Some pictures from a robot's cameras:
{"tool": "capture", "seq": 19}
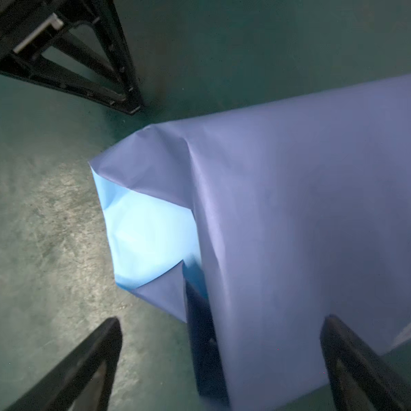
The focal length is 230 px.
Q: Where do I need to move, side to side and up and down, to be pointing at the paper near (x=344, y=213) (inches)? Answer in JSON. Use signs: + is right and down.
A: {"right_in": 2.7, "down_in": -1.0}
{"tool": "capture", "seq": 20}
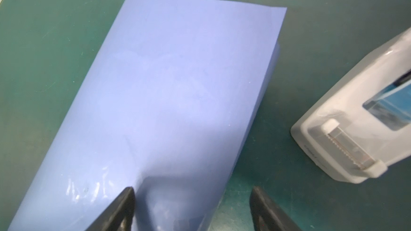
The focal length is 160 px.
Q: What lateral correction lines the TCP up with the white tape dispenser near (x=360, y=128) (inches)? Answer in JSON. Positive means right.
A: {"right_in": 4.4}
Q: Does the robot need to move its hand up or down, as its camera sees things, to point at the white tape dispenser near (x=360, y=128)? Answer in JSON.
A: {"result": "up"}
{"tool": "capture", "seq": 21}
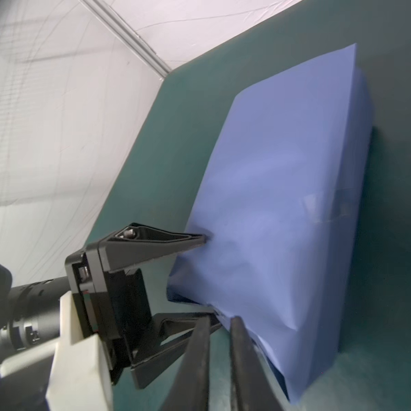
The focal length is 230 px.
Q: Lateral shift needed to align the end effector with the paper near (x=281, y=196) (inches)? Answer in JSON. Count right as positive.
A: {"right_in": 1.9}
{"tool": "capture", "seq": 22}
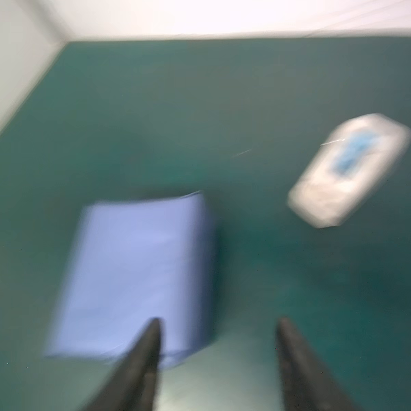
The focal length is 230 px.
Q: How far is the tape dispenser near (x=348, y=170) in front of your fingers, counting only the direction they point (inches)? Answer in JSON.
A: {"result_in": 6.7}
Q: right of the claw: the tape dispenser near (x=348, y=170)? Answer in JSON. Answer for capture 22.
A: {"result": true}
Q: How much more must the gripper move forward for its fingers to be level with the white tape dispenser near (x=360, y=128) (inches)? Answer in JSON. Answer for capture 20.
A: {"result_in": 0.9}
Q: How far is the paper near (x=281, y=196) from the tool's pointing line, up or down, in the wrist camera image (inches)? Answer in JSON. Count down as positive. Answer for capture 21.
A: {"down_in": -0.5}
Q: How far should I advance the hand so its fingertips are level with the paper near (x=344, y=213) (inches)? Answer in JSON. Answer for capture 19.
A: {"result_in": 1.6}
